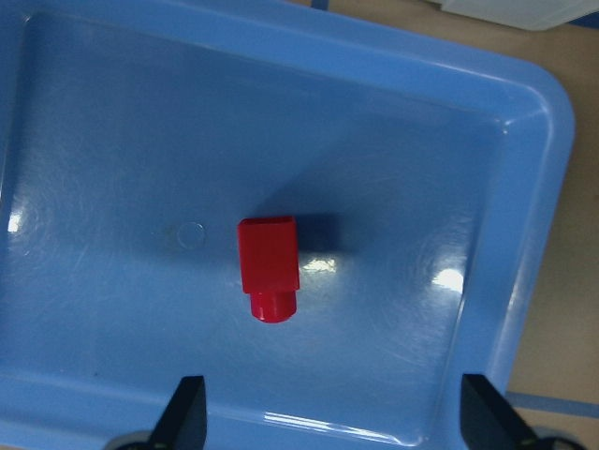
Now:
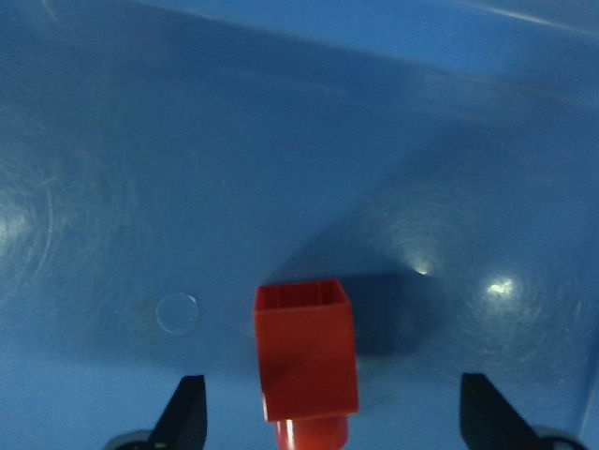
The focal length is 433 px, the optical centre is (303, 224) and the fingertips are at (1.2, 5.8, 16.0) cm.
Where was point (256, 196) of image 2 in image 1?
[243, 162]
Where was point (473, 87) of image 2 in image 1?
[393, 97]
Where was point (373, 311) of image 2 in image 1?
[318, 237]
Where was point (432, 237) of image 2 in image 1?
[359, 191]
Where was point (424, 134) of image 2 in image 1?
[357, 124]
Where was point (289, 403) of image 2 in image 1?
[257, 282]
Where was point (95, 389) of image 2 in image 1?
[137, 281]
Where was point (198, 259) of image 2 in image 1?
[205, 201]
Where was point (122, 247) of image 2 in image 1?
[156, 191]
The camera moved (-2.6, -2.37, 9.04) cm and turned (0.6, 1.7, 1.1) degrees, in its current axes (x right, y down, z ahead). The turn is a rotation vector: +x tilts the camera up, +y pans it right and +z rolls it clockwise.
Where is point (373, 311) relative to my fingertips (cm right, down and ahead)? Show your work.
Same point in image 1: (318, 237)
Lens distortion: small
Without the rotation = (318, 237) rotated by (-0.6, -1.7, -1.1) degrees = (305, 241)
Shift in y = 241 - 311 = -70 px
Pixels from centre = 241 - 224 = 17 px
Depth = (focal length × move down - pixels from centre × move ahead) / shift = (433 × (-2.37) - 17 × 9.04) / (-70) = (-1026.21 - 153.68) / (-70) = -1179.89 / (-70) = 16.9 cm
Right of the camera = (x - centre x) × depth / focal length = (373 - 303) × 16.9 / 433 = 2.7 cm
Down from the camera = (y - centre y) × depth / focal length = (311 - 224) × 16.9 / 433 = 3.4 cm
From the fingertips = (right, down, depth) - fingertips = (2.7, 3.4, 16.9) - (1.2, 5.8, 16.0) = (1.5, -2.4, 0.9) cm
Between the fingers? no
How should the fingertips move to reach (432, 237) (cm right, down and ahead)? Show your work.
Same point in image 1: (359, 191)
Lens distortion: small
Without the rotation = (359, 191) rotated by (-0.6, -1.7, -1.1) degrees = (345, 195)
Shift in x = 345 - 432 = -87 px
Pixels from centre = 345 - 303 = 42 px
Depth = (focal length × move right - pixels from centre × move ahead) / shift = (433 × (-2.6) - 42 × 9.04) / (-87) = (-1125.8 - 379.68) / (-87) = -1505.48 / (-87) = 17.3 cm
Right of the camera = (x - centre x) × depth / focal length = (432 - 303) × 17.3 / 433 = 5.2 cm
Down from the camera = (y - centre y) × depth / focal length = (237 - 224) × 17.3 / 433 = 0.5 cm
From the fingertips = (right, down, depth) - fingertips = (5.2, 0.5, 17.3) - (1.2, 5.8, 16.0) = (4.0, -5.3, 1.3) cm
Between the fingers? no
